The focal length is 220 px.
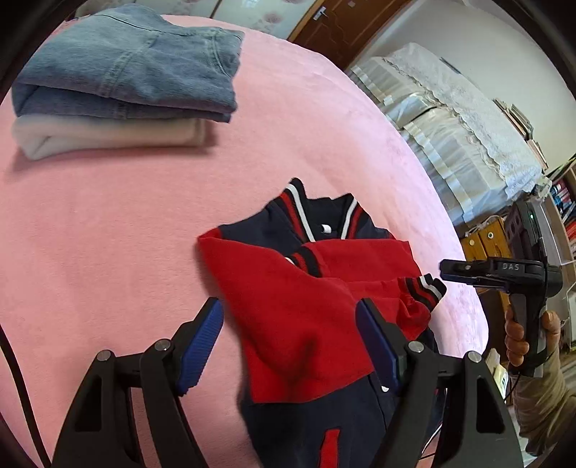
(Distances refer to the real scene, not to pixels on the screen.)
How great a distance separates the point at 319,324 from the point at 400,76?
6.042 ft

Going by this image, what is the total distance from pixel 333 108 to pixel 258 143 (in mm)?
354

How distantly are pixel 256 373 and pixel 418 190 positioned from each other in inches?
23.44

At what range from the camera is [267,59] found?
0.512m

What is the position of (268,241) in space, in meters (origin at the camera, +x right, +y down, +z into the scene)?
(-0.017, -0.003, 0.196)

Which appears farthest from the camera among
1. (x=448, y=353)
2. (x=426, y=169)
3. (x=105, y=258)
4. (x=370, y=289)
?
(x=426, y=169)

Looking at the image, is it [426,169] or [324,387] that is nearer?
[324,387]

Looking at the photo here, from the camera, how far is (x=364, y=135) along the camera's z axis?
50.9 cm

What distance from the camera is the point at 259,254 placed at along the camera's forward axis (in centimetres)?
16.4

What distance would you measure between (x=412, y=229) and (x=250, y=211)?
0.333 metres

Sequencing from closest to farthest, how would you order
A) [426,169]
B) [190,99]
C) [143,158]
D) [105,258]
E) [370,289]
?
[105,258] → [190,99] → [143,158] → [370,289] → [426,169]

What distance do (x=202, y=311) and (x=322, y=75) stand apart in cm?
94.0

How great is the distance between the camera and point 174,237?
6.71 inches

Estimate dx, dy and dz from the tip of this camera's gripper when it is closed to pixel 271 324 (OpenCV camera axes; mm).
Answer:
(-11, 21, 18)

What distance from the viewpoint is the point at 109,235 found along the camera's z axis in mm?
141

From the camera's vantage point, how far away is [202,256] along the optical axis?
0.167 m

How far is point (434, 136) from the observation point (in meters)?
0.990

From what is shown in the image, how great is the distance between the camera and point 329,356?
14.2 cm

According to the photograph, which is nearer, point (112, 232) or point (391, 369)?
point (391, 369)

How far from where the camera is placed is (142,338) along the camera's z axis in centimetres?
12.3

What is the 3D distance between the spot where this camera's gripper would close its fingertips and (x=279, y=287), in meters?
0.028

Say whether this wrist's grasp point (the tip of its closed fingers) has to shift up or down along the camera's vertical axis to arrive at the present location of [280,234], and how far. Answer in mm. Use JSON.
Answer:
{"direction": "up", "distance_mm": 44}

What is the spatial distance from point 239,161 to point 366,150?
0.341 meters

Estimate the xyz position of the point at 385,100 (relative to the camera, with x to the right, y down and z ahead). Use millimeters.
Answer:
(700, -1023, 1213)

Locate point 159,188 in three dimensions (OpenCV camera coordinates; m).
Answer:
(-0.121, -0.053, 0.182)

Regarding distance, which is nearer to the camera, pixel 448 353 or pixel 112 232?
pixel 112 232

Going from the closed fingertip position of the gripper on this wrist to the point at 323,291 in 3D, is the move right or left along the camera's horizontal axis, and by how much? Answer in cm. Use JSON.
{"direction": "right", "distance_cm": 2.7}
